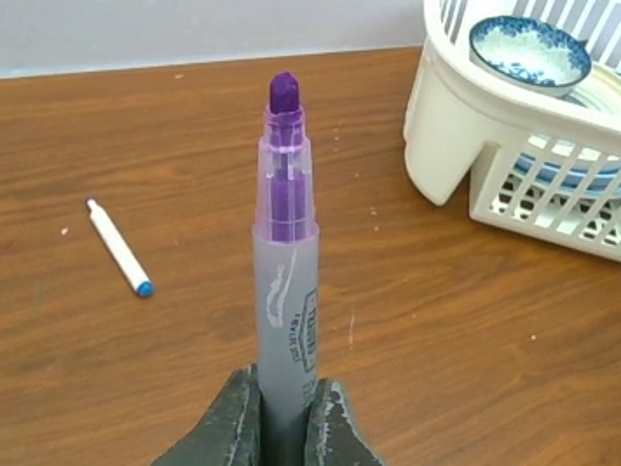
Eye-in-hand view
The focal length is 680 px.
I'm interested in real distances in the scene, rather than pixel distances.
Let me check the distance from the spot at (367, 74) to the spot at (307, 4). The straight-line distance between the spot at (367, 74) and the spot at (307, 4) is 101 mm.
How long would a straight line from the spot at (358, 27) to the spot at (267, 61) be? The spot at (358, 27) and the spot at (267, 61) sit about 121 mm from each other.
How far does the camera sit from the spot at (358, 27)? The range from the camera to the spot at (358, 27) is 807 mm.
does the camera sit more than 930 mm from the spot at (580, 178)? Nope
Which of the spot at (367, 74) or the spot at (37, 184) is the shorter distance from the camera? For the spot at (367, 74) versus the spot at (37, 184), closer to the camera is the spot at (37, 184).
